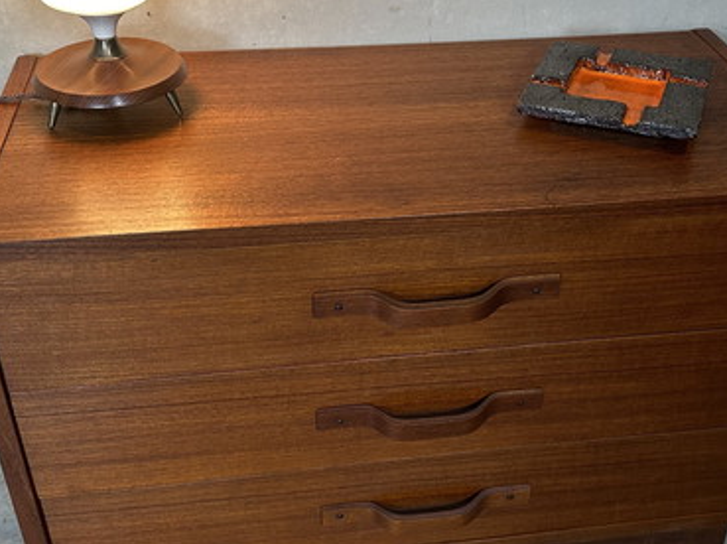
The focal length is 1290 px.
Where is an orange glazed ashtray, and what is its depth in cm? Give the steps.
Pixel: (619, 89)
Opposite edges: (528, 83), (704, 97)
Apparent size = √((704 - 528)² + (97 - 83)²) = 177 px
Physical size ≈ 17.8 cm
Distance from the camera = focal length × physical size / apparent size = 1290 × 17.8 / 177 = 129.7 cm
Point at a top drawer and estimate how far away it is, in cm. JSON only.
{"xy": [398, 292], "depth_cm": 118.6}
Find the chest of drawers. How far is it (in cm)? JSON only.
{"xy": [391, 324], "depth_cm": 120.3}
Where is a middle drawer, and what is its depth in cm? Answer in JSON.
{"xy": [402, 408], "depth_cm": 126.8}
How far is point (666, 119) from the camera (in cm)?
124.5
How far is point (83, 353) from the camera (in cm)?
117.2
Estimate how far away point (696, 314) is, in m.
1.259
